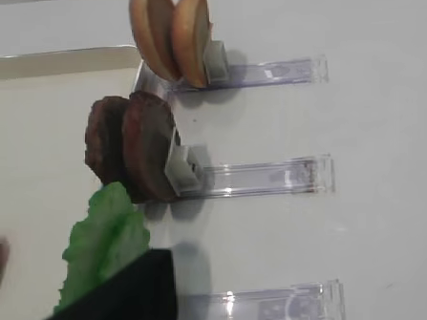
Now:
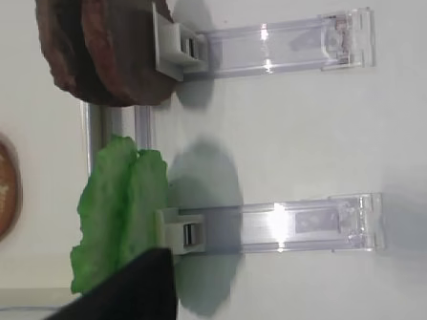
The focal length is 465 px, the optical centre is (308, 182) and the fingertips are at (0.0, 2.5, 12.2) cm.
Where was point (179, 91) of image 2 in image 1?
[172, 206]
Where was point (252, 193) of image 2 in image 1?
[221, 287]
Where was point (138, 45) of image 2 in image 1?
[157, 147]
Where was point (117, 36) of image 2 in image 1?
[146, 129]
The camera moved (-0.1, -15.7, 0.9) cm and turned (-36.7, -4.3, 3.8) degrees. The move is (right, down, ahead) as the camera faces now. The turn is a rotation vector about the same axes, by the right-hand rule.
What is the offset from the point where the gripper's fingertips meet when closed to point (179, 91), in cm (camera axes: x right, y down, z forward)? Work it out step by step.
Same point in image 1: (172, 206)
Lens distortion: small
Corrected for the turn = (172, 206) rotated by (36.7, 4.3, -3.8) degrees = (179, -115)
Parallax in y = -115 - 91 = -206 px
Pixels from centre = -115 - 182 = -297 px
Depth = (focal length * move down - pixels from centre * move ahead) / parallax = (465 * (-15.7) - (-297) * 0.9) / (-206) = (-7300.5 - (-267.3)) / (-206) = -7033.2 / (-206) = 34.1 cm
Right of the camera = (x - centre x) * depth / focal length = (179 - 308) * 34.1 / 465 = -9.5 cm
Down from the camera = (y - centre y) * depth / focal length = (91 - 182) * 34.1 / 465 = -6.7 cm
From the fingertips = (right, down, depth) - fingertips = (-9.5, -6.7, 34.1) - (0.0, 2.5, 12.2) = (-9.5, -9.2, 21.9) cm
If I closed now, would that point be between the fingertips? no
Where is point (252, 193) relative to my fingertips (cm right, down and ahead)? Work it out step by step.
Same point in image 1: (221, 287)
Lens distortion: small
Corrected for the turn = (221, 287) rotated by (36.7, 4.3, -3.8) degrees = (250, -19)
Parallax in y = -19 - 193 = -212 px
Pixels from centre = -19 - 182 = -201 px
Depth = (focal length * move down - pixels from centre * move ahead) / parallax = (465 * (-15.7) - (-201) * 0.9) / (-212) = (-7300.5 - (-180.9)) / (-212) = -7119.6 / (-212) = 33.6 cm
Right of the camera = (x - centre x) * depth / focal length = (252 - 308) * 33.6 / 465 = -4.0 cm
Down from the camera = (y - centre y) * depth / focal length = (193 - 182) * 33.6 / 465 = 0.8 cm
From the fingertips = (right, down, depth) - fingertips = (-4.0, 0.8, 33.6) - (0.0, 2.5, 12.2) = (-4.0, -1.7, 21.4) cm
If I closed now, would that point be between the fingertips? no
